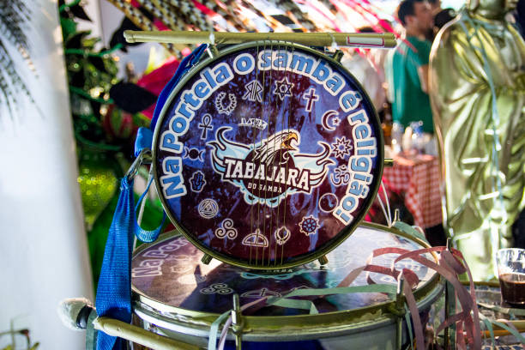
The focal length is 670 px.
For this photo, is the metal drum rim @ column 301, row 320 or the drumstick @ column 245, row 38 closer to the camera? The metal drum rim sits closer.
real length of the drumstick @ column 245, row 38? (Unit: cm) 41.1 cm, roughly.
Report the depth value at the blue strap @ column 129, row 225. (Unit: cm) That's 100.1 cm.
